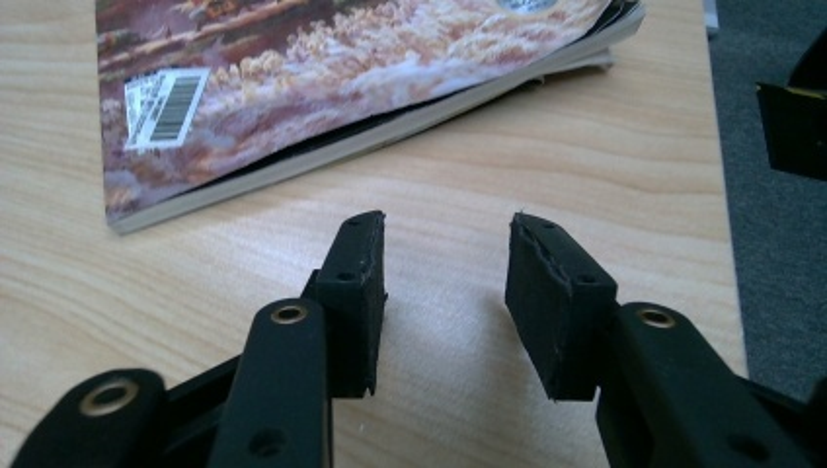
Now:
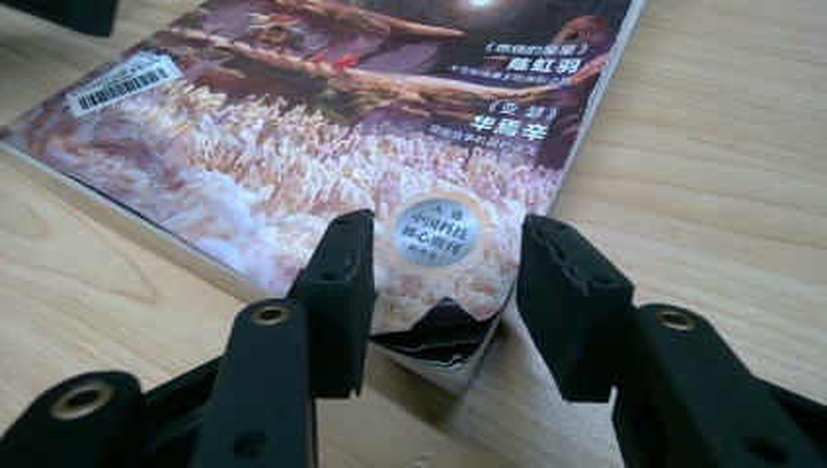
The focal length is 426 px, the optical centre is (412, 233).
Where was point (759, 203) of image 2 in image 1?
[497, 138]
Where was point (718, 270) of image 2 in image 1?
[446, 201]
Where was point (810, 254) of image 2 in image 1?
[530, 178]
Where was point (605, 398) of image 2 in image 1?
on the gripper
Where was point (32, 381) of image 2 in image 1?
out of view
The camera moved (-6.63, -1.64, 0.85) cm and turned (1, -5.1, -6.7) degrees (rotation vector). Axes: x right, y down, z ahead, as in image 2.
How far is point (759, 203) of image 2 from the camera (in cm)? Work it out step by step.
In image 1: (497, 138)
Lens distortion: small
With the camera's turn undone = (497, 138) rotated by (-1, 5.1, 6.7) degrees = (547, 157)
Disparity in x = 547 − 759 = -212 px
Pixels from centre = 547 − 412 = 135 px
Depth = (focal length × move right − pixels from centre × move ahead) ÷ disparity = (426 × (-6.63) − 135 × 0.85) ÷ (-212) = (-2824.38 − 114.75) ÷ (-212) = -2939.13 ÷ (-212) = 13.9 cm
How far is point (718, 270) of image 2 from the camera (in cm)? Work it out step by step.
In image 1: (446, 201)
Lens distortion: small
With the camera's turn undone = (446, 201) rotated by (-1, 5.1, 6.7) degrees = (488, 215)
Disparity in x = 488 − 718 = -230 px
Pixels from centre = 488 − 412 = 76 px
Depth = (focal length × move right − pixels from centre × move ahead) ÷ disparity = (426 × (-6.63) − 76 × 0.85) ÷ (-230) = (-2824.38 − 64.6) ÷ (-230) = -2888.98 ÷ (-230) = 12.6 cm
